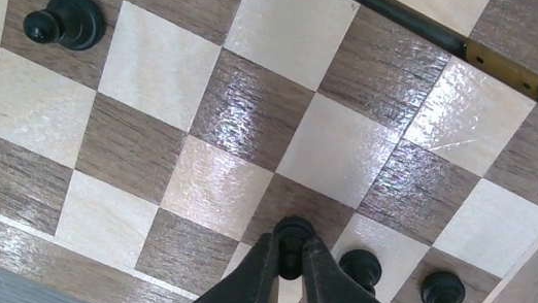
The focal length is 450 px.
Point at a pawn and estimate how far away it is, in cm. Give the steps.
Pixel: (67, 24)
Opposite edges: (31, 12), (104, 27)
Apparent span = √((104 − 31)² + (27 − 12)²) = 75 px
True span ≈ 2.0 cm
Depth = focal length × true span / apparent span = 450 × 2.0 / 75 = 12.0 cm
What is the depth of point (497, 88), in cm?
13.3
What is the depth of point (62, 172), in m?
0.151
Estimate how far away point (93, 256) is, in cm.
16.5
